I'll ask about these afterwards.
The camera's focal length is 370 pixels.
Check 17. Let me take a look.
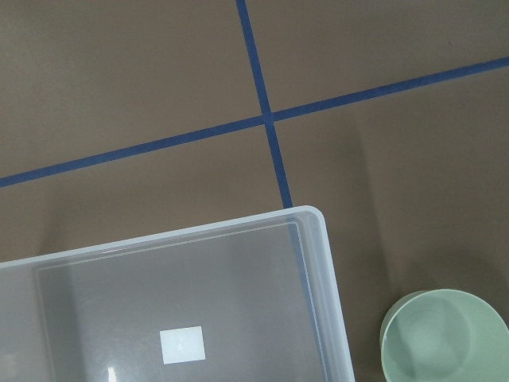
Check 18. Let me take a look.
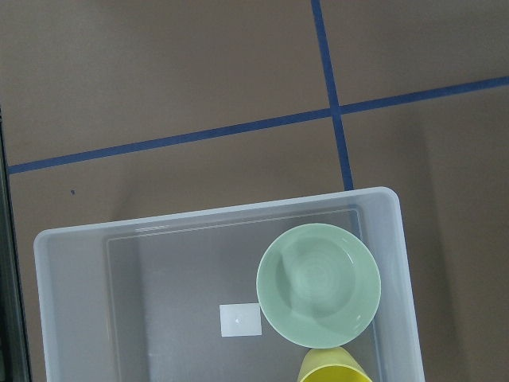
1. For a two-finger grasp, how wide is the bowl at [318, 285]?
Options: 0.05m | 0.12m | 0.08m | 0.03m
0.12m
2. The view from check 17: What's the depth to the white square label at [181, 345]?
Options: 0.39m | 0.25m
0.39m
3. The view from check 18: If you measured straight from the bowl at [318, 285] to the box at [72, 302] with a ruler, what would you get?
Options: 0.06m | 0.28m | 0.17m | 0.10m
0.28m
